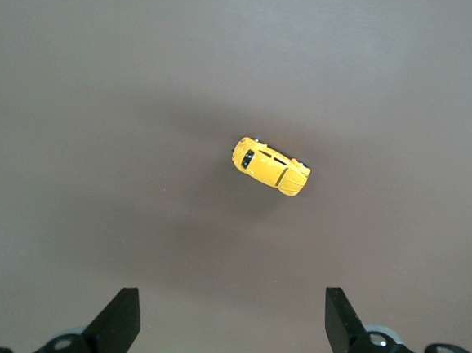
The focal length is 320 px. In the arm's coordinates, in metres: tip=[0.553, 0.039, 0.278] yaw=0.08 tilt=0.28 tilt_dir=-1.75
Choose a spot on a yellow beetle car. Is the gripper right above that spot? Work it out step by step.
Yellow beetle car: at (270, 165)
Going straight down, the gripper lands at: (258, 154)
Offset right in the image ≈ 0.015 m
Offset up in the image ≈ -0.015 m
Image right, in the arm's axes = (cos(yaw), sin(yaw)) = (cos(0.08), sin(0.08)) = (0.997, 0.080)
Image up, in the arm's axes = (-sin(yaw), cos(yaw)) = (-0.080, 0.997)
Move = offset right * image right + offset up * image up = 0.015 * (0.997, 0.080) + (-0.015) * (-0.080, 0.997) = (0.016, -0.014) m
New position = tip + move = (0.553, 0.039) + (0.016, -0.014) = (0.569, 0.025) m
Distance to move = sqrt(0.016^2 + (-0.014)^2) = 0.021 m
Lined up (within 0.02 m)? 0.021 >= 0.02, so no
